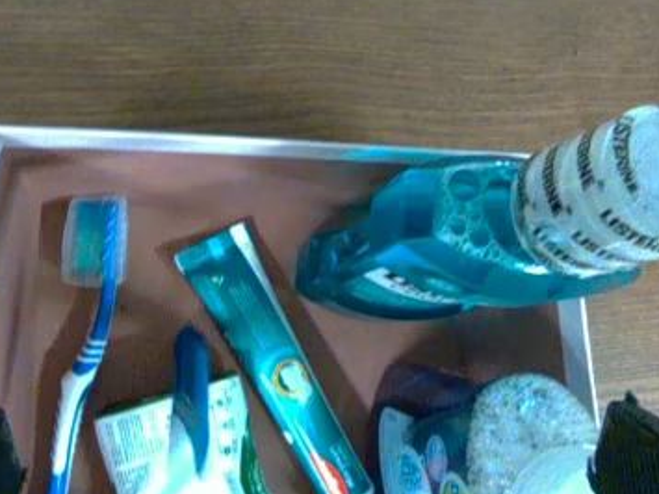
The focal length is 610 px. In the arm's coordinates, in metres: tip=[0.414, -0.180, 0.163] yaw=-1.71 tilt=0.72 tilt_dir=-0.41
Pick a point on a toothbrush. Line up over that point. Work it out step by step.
Toothbrush: at (97, 214)
Going straight down, the gripper lands at: (220, 396)
Offset right in the picture: about -0.052 m
Offset up in the picture: about 0.071 m
Picture right, in the arm's axes = (cos(yaw), sin(yaw)) = (cos(-1.71), sin(-1.71)) = (-0.139, -0.990)
Picture up, in the arm's axes = (-sin(yaw), cos(yaw)) = (0.990, -0.139)
Move = offset right * picture right + offset up * picture up = -0.052 * (-0.139, -0.990) + 0.071 * (0.990, -0.139) = (0.078, 0.042) m
Target = tip + move = (0.414, -0.180) + (0.078, 0.042) = (0.492, -0.138) m
Distance to move = sqrt(0.078^2 + 0.042^2) = 0.089 m
Lined up before moving (within 0.02 m)? 0.089 >= 0.02, so no
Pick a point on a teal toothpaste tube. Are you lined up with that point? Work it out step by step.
Teal toothpaste tube: at (221, 268)
Going straight down, the gripper lands at: (220, 396)
Offset right in the picture: about 0.000 m
Offset up in the picture: about 0.052 m
Picture right, in the arm's axes = (cos(yaw), sin(yaw)) = (cos(-1.71), sin(-1.71)) = (-0.139, -0.990)
Picture up, in the arm's axes = (-sin(yaw), cos(yaw)) = (0.990, -0.139)
Move = offset right * picture right + offset up * picture up = 0.000 * (-0.139, -0.990) + 0.052 * (0.990, -0.139) = (0.051, -0.007) m
Target = tip + move = (0.414, -0.180) + (0.051, -0.007) = (0.465, -0.187) m
Distance to move = sqrt(0.051^2 + (-0.007)^2) = 0.051 m
Lined up (within 0.02 m)? 0.051 >= 0.02, so no
